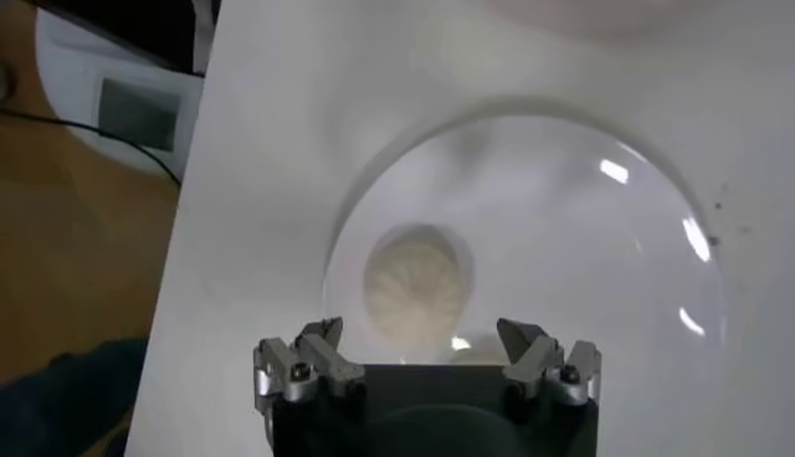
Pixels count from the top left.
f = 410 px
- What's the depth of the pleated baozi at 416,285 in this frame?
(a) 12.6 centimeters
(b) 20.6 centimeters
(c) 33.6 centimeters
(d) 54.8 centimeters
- (c)
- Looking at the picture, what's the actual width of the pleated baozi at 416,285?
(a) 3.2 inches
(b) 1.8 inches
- (a)
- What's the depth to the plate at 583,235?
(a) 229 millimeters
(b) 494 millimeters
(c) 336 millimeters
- (c)
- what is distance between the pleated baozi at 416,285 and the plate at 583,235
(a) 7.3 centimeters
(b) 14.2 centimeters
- (b)
